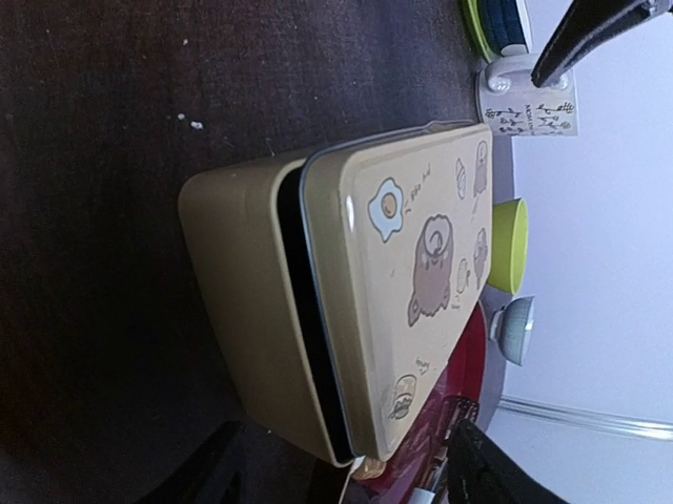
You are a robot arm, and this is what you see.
Is pixel (63, 100) nearer the camera than pixel (157, 372) is? Reply YES or NO.
YES
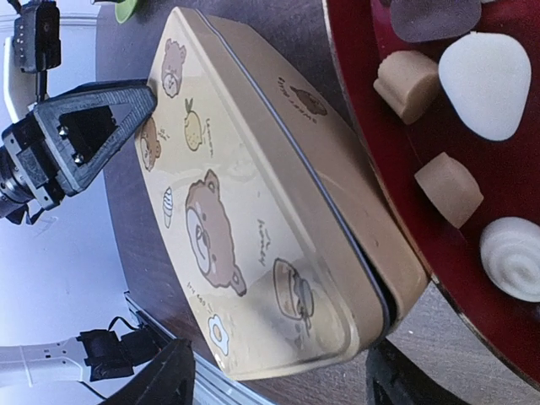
Is pixel (412, 286) nearer the camera than pixel (240, 186) is? Reply YES or NO.
YES
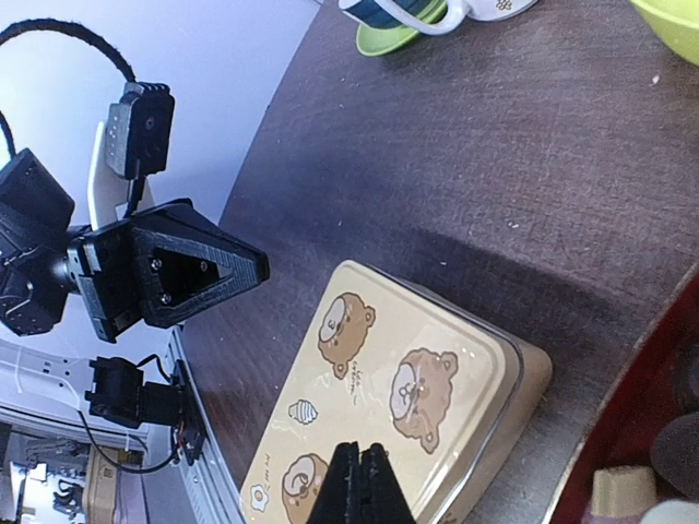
Is pixel (584, 316) nearer the camera than pixel (548, 171) is? Reply YES or NO.
YES
